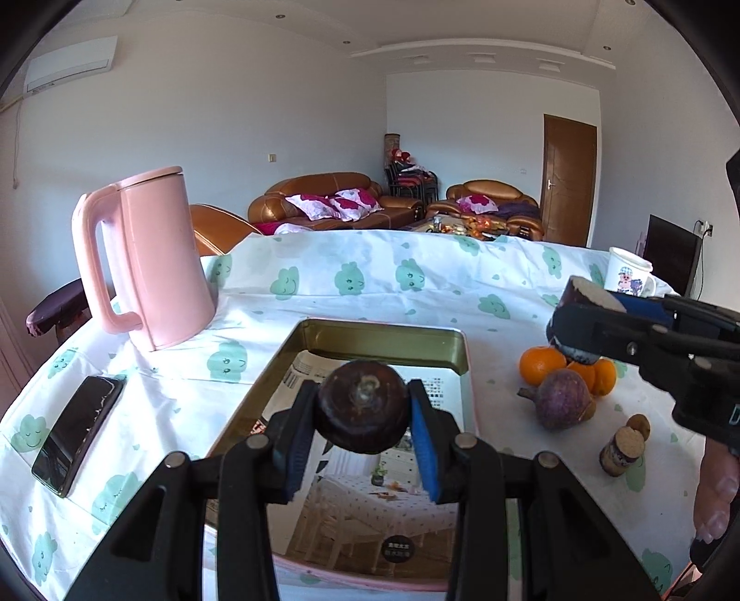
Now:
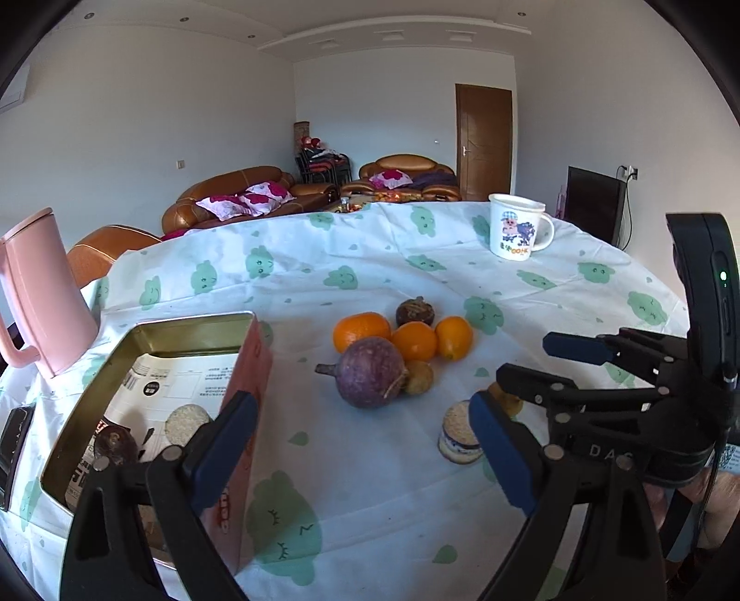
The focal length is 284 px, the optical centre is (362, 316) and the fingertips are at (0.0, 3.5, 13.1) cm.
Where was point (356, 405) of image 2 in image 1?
[551, 426]
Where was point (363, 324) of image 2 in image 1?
[548, 357]
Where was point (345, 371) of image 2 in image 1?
[556, 396]
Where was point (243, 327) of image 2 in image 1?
[441, 342]
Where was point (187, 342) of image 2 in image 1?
[363, 346]
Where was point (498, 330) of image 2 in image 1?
[625, 374]
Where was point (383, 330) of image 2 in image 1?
[563, 364]
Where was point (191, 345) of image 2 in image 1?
[369, 350]
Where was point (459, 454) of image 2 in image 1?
[620, 466]
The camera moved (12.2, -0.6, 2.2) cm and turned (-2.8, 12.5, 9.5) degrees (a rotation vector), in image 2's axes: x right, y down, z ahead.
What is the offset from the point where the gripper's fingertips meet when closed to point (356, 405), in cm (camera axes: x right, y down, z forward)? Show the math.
Same point in image 1: (551, 426)
Lens distortion: too large to triangulate
Depth by eye ~ 17.8 cm
Right of the camera ~ -0.4 cm
Down from the camera ~ 5.8 cm
Offset = (right, down, depth) - fingertips = (-0.4, 5.8, 17.8) - (0.0, 3.5, 13.1) = (-0.4, 2.3, 4.7) cm
Between the fingers? no
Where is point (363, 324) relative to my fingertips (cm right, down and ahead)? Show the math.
Same point in image 1: (548, 357)
Lens distortion: too large to triangulate
Depth by eye ~ 22.3 cm
Right of the camera = (x - centre x) * depth / focal length = (363 - 362) * 22.3 / 284 = 0.1 cm
Down from the camera = (y - centre y) * depth / focal length = (324 - 316) * 22.3 / 284 = 0.6 cm
Offset = (right, down, depth) - fingertips = (0.1, 0.6, 22.3) - (0.0, 3.5, 13.1) = (0.1, -2.9, 9.2) cm
Between the fingers? no
